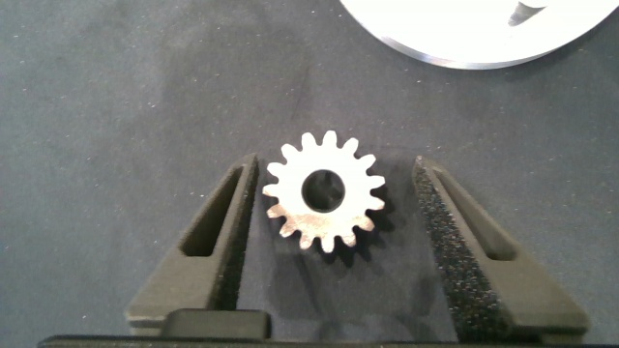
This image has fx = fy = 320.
What is the depth value of pixel (222, 334)? Say it as you would aloud.

Six centimetres.

Say the depth of pixel (181, 243). Say it as you would aloud.

Eight centimetres.

Would you say pixel (264, 260) sits under 20 centimetres away from the camera? Write 1 for yes and 0 for no.

1

Give me the depth of pixel (253, 267). Say it as you would aloud.

Thirteen centimetres.

Depth estimate for pixel (144, 207), please. Say it as you would aloud.

Fourteen centimetres.

